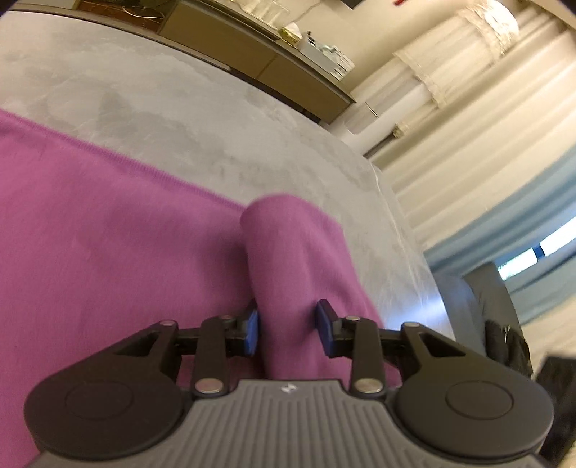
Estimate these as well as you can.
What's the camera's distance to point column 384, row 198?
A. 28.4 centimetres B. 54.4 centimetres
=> B. 54.4 centimetres
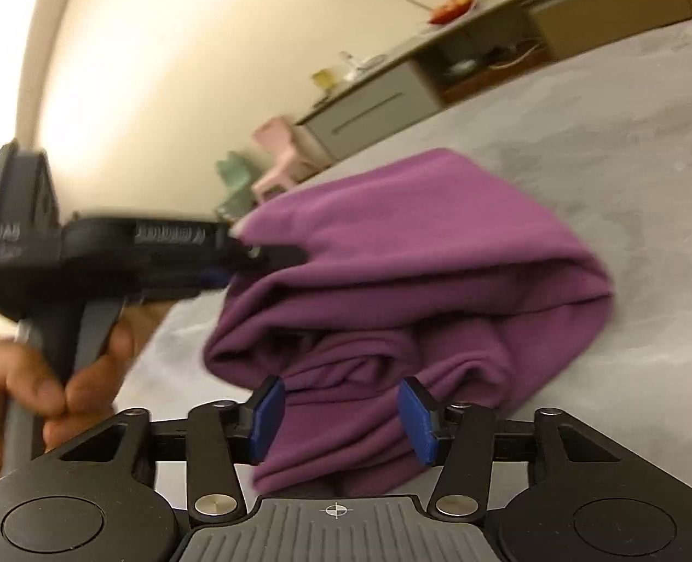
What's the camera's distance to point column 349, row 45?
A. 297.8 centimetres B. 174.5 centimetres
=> B. 174.5 centimetres
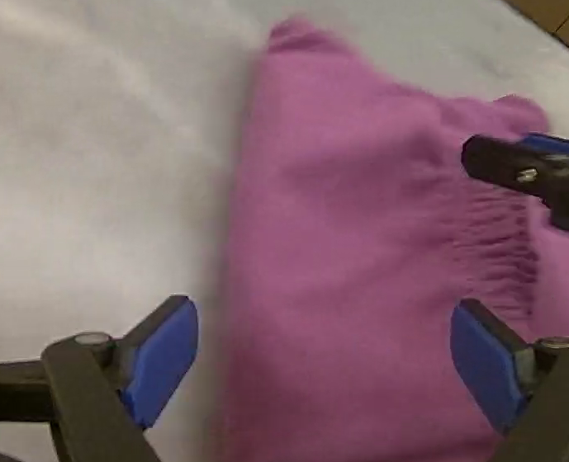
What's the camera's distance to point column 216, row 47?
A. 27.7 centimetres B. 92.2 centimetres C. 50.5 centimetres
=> A. 27.7 centimetres
